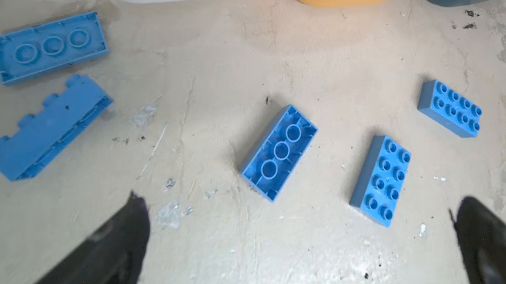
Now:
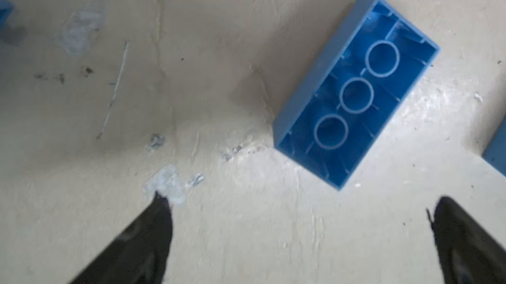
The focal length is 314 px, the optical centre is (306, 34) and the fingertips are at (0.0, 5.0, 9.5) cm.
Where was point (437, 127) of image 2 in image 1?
[324, 183]
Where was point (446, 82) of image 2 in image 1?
[327, 156]
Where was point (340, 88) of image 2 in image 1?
[273, 147]
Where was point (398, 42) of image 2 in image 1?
[300, 126]
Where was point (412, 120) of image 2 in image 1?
[310, 176]
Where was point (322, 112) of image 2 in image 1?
[265, 158]
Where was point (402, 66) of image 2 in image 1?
[302, 138]
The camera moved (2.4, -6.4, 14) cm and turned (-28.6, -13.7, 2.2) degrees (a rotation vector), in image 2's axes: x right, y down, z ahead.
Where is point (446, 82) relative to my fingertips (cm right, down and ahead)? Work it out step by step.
In image 1: (327, 156)
Lens distortion: small, but non-square pixels can throw off triangulation
Depth ~ 14.4 cm
Right of the camera = (x - centre x) * depth / focal length = (446 - 306) * 14.4 / 314 = 6.4 cm
Down from the camera = (y - centre y) * depth / focal length = (82 - 34) * 14.4 / 314 = 2.2 cm
From the fingertips = (right, down, depth) - fingertips = (6.4, 2.2, 14.4) - (0.0, 5.0, 9.5) = (6.4, -2.8, 4.9) cm
Would the fingertips close on that exact spot? no
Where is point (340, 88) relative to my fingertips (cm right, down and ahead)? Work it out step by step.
In image 1: (273, 147)
Lens distortion: small, but non-square pixels can throw off triangulation
Depth ~ 11.5 cm
Right of the camera = (x - centre x) * depth / focal length = (340 - 306) * 11.5 / 314 = 1.2 cm
Down from the camera = (y - centre y) * depth / focal length = (88 - 34) * 11.5 / 314 = 2.0 cm
From the fingertips = (right, down, depth) - fingertips = (1.2, 2.0, 11.5) - (0.0, 5.0, 9.5) = (1.2, -3.0, 2.0) cm
Would the fingertips close on that exact spot? no
